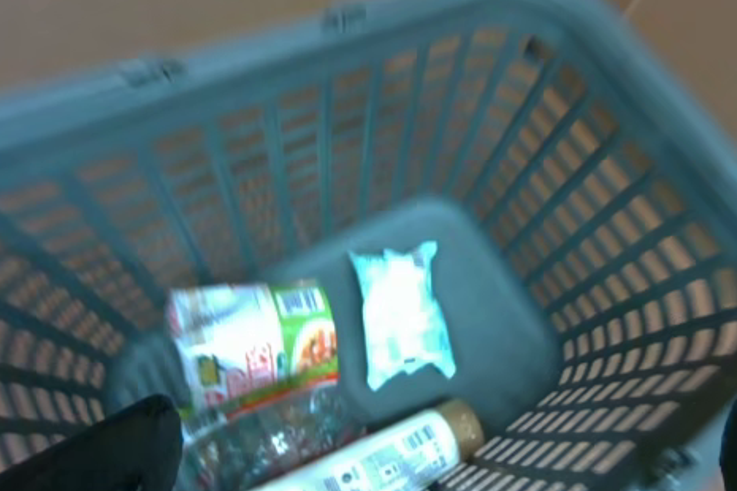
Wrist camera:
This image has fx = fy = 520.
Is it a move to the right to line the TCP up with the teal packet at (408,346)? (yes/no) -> no
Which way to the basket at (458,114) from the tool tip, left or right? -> Right, as far as I can tell.
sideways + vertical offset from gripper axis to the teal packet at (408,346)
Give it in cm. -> Move the gripper 3.1 cm left and 19.9 cm down.
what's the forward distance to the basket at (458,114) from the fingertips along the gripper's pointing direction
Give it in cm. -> I'd say 34.2 cm.
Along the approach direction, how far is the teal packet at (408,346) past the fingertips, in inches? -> About 11.2 in.
